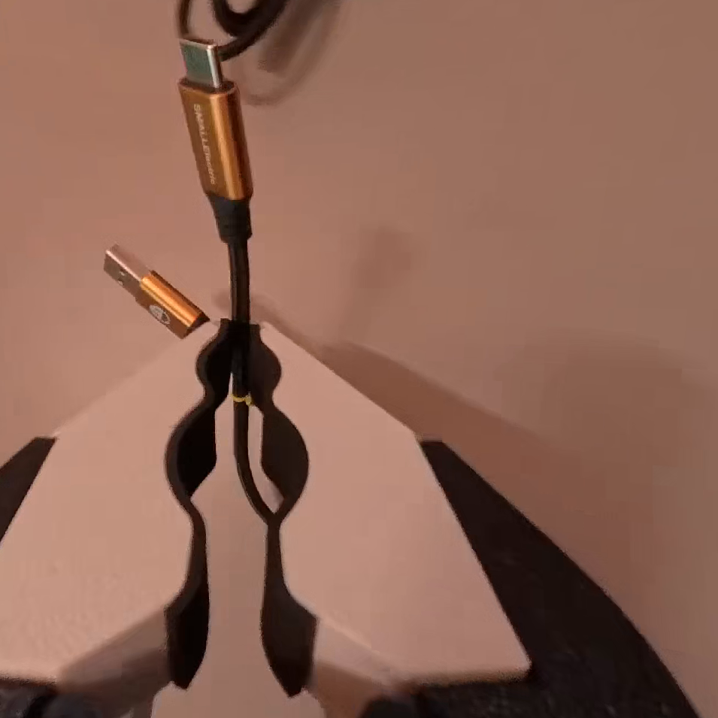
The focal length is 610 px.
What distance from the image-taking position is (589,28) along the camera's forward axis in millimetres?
229

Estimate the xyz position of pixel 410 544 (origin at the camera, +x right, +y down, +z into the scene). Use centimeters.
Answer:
(0.6, 2.4, 8.1)

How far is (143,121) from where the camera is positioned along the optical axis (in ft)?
0.731

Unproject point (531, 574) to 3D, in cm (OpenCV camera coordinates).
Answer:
(2.0, 2.7, 8.0)

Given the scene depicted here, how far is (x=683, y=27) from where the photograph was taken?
0.753 feet

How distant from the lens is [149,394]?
4.00 inches

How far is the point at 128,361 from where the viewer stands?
21.8 cm

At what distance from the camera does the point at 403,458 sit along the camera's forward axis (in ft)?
0.316

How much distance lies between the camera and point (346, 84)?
22.6 cm

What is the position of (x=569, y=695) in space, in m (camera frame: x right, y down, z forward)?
(0.021, 0.035, 0.066)

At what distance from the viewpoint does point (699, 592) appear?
0.724 feet

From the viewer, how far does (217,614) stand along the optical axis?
21.4cm
